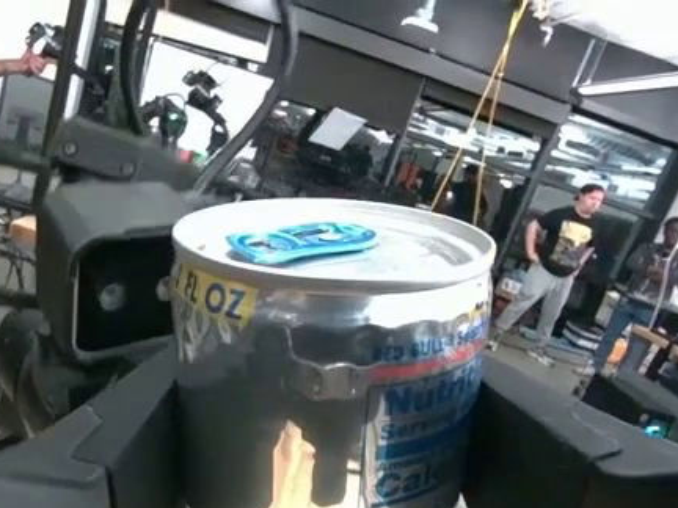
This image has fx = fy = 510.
1. How far are you from the can at pixel x=331, y=342? Measure from the fingertips.
4.5 cm
